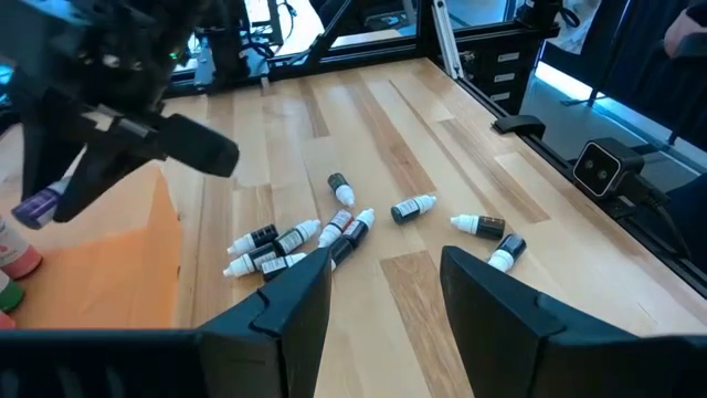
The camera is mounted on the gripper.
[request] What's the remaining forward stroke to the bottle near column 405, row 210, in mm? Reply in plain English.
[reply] Projected onto the approach axis, the distance from the fingertips to the bottle near column 405, row 210 comes to 228 mm.
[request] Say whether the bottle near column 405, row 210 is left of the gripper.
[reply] No
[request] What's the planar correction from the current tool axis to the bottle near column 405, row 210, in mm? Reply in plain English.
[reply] Aligning the claw with the bottle near column 405, row 210 in gripper coordinates takes 38 mm to the right and 71 mm down.
